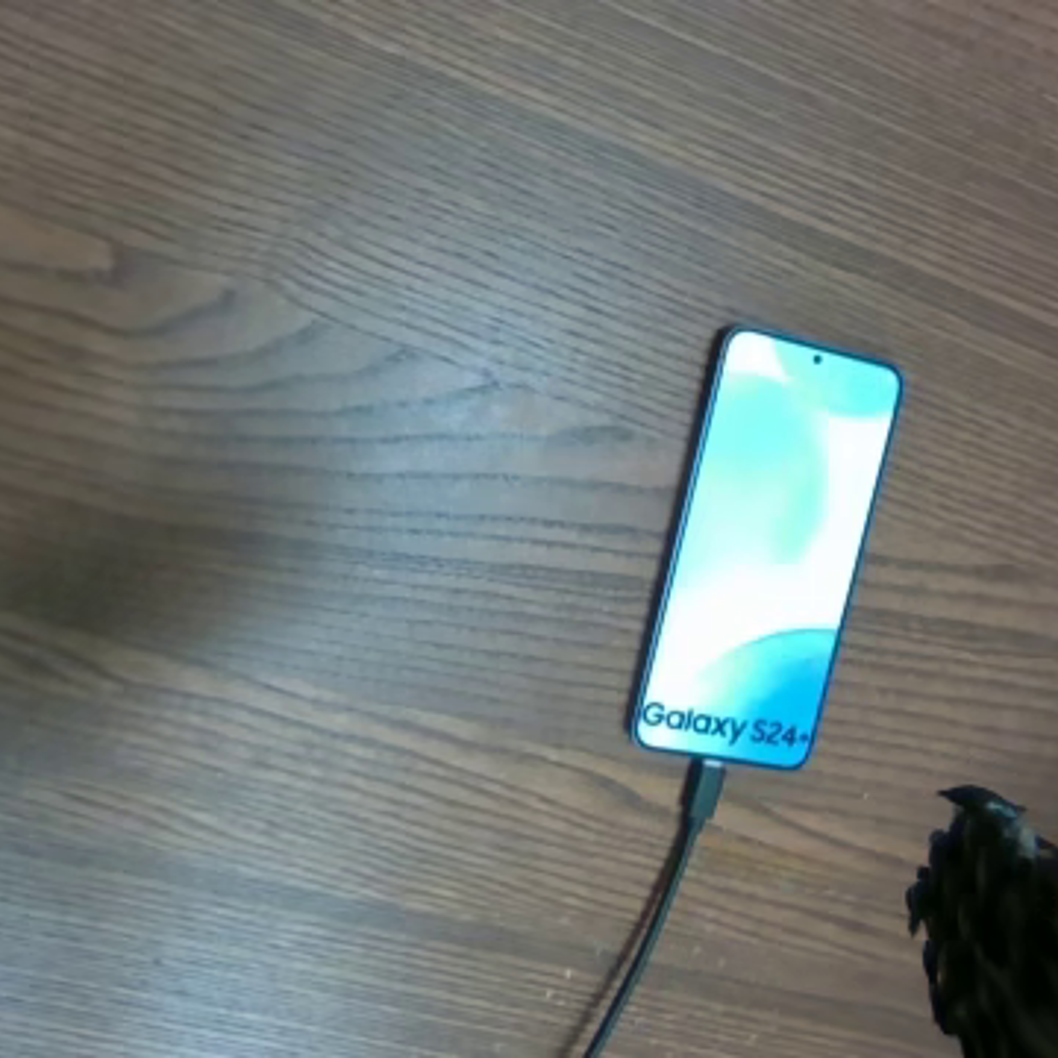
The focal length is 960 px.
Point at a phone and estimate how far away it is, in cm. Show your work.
Location: (780, 489)
Endpoints: (717, 755), (816, 344)
Apparent size = sqrt((816 - 717)^2 + (755 - 344)^2) = 423 px
Actual size: about 15.5 cm
Distance from the camera = focal length * actual size / apparent size = 960 * 15.5 / 423 = 35.2 cm
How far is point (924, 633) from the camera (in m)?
0.379
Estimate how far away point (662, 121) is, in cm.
33.1
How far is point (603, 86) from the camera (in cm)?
32.6
